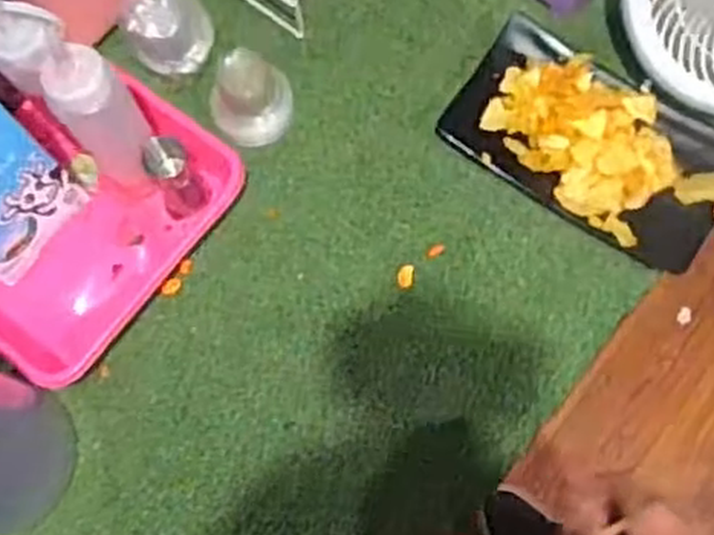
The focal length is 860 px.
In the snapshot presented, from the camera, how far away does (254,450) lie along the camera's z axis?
2.063ft

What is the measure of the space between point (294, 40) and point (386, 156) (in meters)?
0.129

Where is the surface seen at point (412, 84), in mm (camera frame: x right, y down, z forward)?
(45, -147, 705)

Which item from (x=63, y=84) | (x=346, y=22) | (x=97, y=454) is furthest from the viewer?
(x=346, y=22)

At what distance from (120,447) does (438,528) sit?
0.243m

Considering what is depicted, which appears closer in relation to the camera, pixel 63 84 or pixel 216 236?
pixel 63 84

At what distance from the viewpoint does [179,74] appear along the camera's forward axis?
0.712 m

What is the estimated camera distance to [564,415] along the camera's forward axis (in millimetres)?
1379

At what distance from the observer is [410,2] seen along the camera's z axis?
2.392 ft

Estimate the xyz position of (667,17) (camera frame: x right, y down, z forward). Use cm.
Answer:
(22.8, -18.2, 63.6)

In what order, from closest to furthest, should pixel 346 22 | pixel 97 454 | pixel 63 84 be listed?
1. pixel 63 84
2. pixel 97 454
3. pixel 346 22

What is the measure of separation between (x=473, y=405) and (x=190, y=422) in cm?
21.1

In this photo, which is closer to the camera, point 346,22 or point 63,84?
point 63,84

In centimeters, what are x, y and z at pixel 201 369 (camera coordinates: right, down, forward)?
(-11.7, 7.7, 64.8)

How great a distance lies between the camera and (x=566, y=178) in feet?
2.163

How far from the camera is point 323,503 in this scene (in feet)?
2.022

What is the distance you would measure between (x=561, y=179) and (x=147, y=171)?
0.310 meters

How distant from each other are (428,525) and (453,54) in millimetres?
372

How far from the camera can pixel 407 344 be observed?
0.644m

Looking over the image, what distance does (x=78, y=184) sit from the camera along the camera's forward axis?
2.239 ft

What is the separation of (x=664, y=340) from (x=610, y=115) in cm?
83.6

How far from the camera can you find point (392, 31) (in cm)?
72.2
